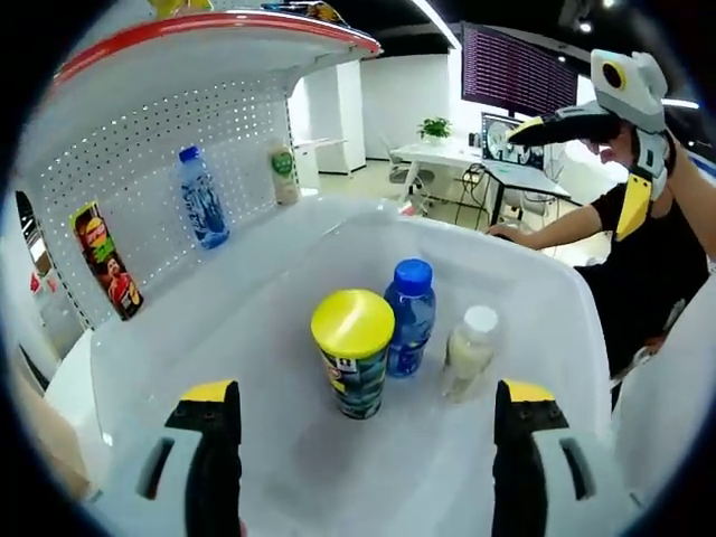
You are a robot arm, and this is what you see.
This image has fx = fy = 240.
[request] Next: pixel <467, 115> or pixel <520, 212>, which is closer to the camera?
[reply] pixel <520, 212>
[request] Going by depth from the camera, is pixel <440, 101> the nearer one relative to pixel <549, 192>? Write 1 for yes and 0 for no.
[reply] 0
[request] What's the range from the camera to pixel <427, 86>? [feet] Digits only.
[reply] 10.9
[request] Quick one: depth of pixel <308, 187>? [feet] Digits only.
[reply] 10.4
[request] does pixel <421, 82> sit further than 19 ft away from the lens
Write 1 for yes and 0 for no.
[reply] 0
